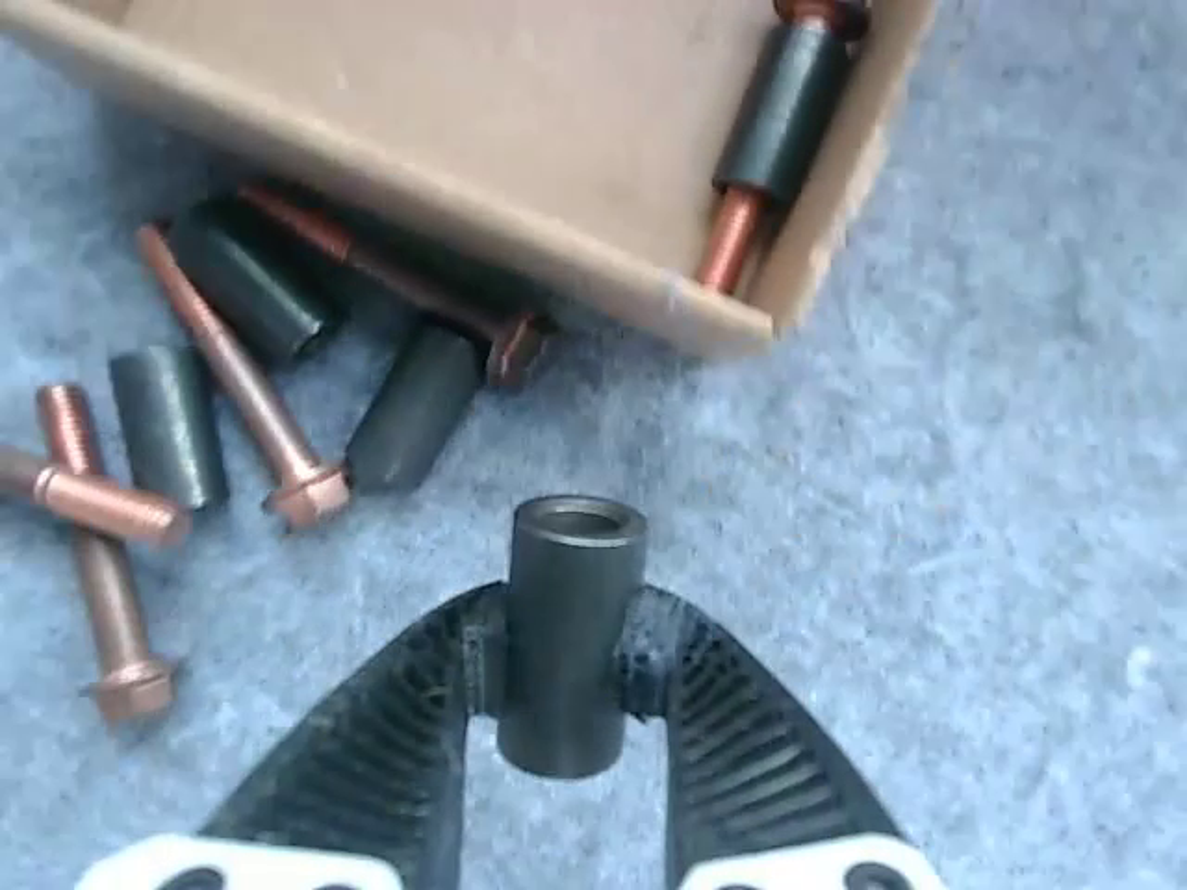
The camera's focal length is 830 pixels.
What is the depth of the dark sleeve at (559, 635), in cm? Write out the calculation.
Physical span ≈ 1.4 cm
Endpoints: (509, 631), (620, 641)
Apparent span = √((620 - 509)² + (641 - 631)²) = 111 px
Distance = focal length · physical span / apparent span = 830 · 1.4 / 111 = 10.5 cm
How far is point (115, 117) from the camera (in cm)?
18.7
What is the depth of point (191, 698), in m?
0.191
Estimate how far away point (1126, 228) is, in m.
0.192
